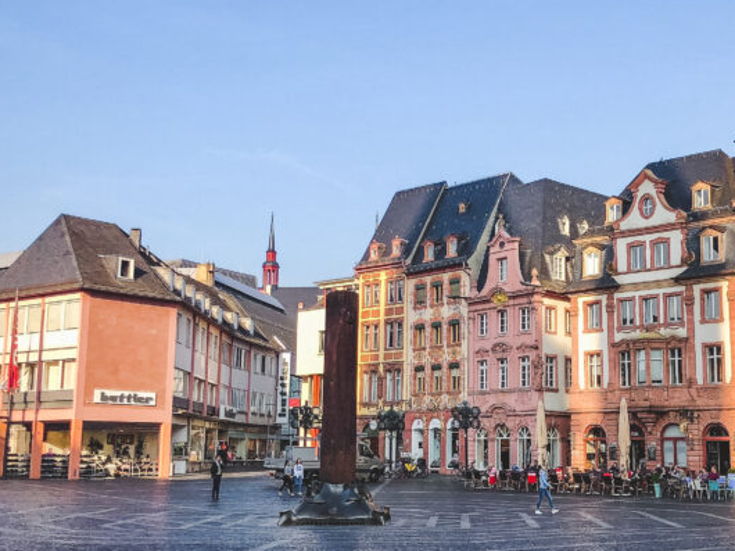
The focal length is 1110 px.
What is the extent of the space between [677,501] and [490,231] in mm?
30714

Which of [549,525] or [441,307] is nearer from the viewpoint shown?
[549,525]

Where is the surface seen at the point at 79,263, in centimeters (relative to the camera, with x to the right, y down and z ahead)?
(-1624, -71, 6453)

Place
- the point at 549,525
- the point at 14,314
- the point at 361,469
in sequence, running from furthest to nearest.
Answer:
the point at 14,314
the point at 361,469
the point at 549,525

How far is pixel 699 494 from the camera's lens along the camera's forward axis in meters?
42.7

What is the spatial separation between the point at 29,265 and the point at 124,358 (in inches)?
356

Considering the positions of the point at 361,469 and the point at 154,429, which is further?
the point at 154,429

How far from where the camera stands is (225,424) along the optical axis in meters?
80.2

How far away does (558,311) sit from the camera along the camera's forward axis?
63.1 meters

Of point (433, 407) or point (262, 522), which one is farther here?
point (433, 407)

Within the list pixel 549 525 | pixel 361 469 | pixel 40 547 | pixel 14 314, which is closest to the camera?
pixel 40 547

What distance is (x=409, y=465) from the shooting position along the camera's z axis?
6310 cm

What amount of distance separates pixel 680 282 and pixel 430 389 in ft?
66.7

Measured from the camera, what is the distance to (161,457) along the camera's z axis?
6524 centimetres

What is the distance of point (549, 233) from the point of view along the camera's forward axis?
65.9 m

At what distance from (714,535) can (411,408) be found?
45.5 m

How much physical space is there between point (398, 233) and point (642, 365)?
2531cm

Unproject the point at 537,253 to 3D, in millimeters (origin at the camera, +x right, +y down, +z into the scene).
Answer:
(9912, -1287, 64244)

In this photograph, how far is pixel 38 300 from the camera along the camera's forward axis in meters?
65.5

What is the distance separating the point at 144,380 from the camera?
6511 centimetres

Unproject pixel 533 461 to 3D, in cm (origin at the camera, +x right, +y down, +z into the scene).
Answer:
(898, 1006, 5972)

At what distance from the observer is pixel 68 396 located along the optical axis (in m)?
62.7

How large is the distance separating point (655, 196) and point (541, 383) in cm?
1209
